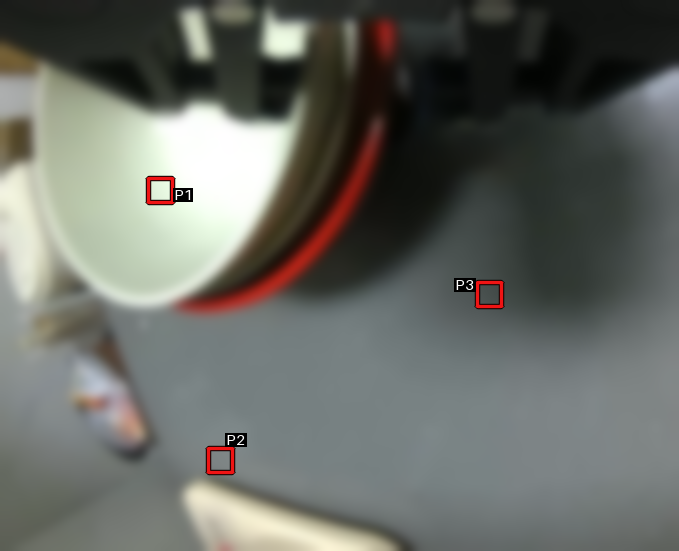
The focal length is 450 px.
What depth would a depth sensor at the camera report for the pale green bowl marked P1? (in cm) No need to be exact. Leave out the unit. 20
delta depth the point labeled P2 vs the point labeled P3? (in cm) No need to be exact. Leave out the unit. 15
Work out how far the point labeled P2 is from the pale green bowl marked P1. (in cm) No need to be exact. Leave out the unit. 25
